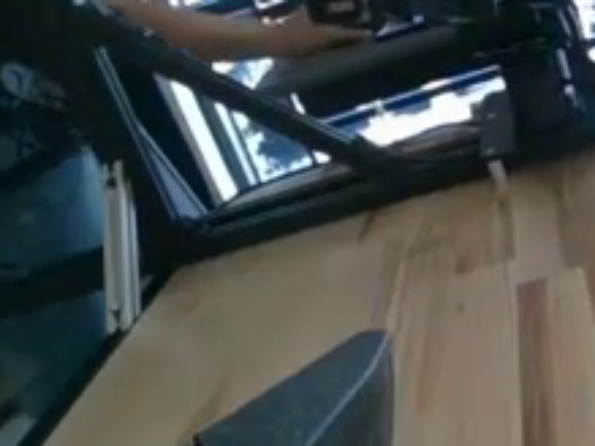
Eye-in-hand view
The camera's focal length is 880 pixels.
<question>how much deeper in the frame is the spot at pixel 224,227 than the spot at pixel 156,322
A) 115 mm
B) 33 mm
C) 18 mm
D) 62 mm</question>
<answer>A)</answer>
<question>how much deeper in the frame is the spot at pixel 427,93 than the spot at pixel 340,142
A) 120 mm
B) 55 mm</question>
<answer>A)</answer>
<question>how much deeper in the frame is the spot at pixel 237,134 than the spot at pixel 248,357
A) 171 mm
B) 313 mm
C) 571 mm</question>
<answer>B)</answer>
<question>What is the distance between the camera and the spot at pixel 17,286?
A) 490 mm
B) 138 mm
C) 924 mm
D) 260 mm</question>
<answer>C)</answer>
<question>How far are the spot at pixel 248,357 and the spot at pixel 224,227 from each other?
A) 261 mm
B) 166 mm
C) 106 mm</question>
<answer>A)</answer>
